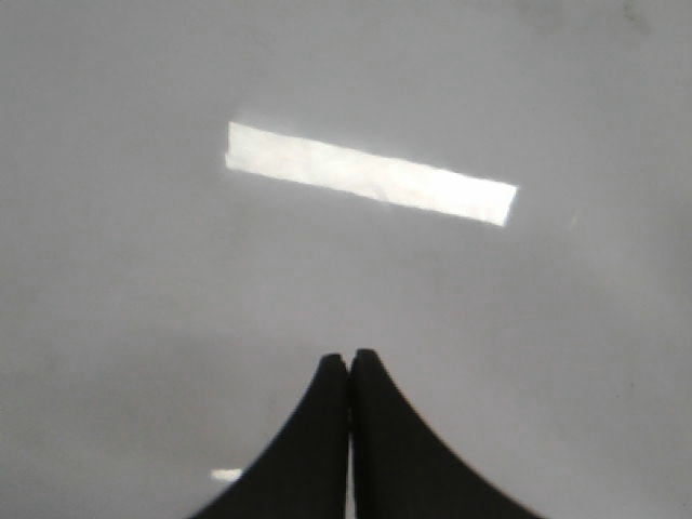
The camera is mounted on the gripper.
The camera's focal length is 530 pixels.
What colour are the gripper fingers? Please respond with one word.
Black
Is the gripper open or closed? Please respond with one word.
Closed
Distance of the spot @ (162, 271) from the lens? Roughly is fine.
Around 20 centimetres
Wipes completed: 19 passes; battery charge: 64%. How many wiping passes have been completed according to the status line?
A total of 19 passes have been completed.
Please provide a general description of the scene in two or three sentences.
A plain, pale grey surface with a few faint smudges fills the view. A long, bright white strip lies at a slight slant across the upper part, and a much smaller bright patch appears near the bottom. The tips of the gripper extend into the view from the lower edge.
